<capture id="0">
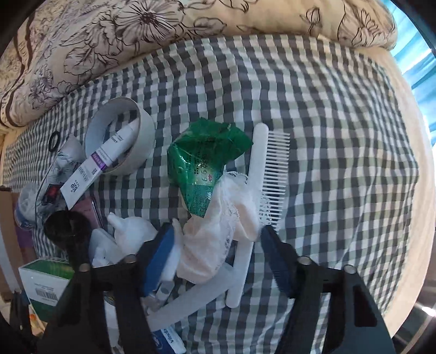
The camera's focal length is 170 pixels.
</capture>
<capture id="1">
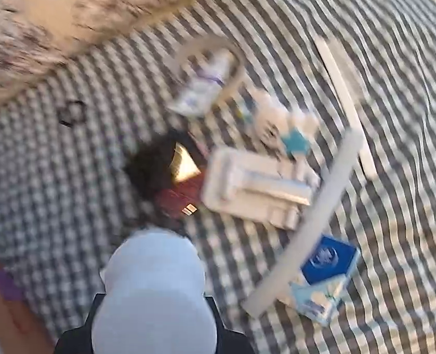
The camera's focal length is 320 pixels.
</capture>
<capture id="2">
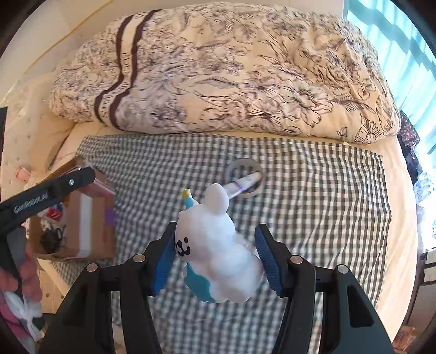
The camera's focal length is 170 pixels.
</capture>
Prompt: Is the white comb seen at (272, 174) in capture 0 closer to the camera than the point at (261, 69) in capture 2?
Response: Yes.

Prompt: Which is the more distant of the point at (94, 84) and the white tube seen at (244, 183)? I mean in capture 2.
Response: The point at (94, 84).

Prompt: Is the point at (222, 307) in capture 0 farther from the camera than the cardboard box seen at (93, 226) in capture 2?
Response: No.

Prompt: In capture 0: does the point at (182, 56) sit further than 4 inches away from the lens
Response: Yes.

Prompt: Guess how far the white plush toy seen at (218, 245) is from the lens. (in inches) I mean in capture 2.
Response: 3.3 inches.

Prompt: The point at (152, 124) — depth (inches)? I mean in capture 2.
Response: 15.8 inches.

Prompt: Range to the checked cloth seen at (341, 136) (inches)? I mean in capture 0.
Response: 4.8 inches.

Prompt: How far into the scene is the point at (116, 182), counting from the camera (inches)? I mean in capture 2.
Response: 15.9 inches.

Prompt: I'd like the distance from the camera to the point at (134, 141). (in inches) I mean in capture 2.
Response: 17.2 inches.

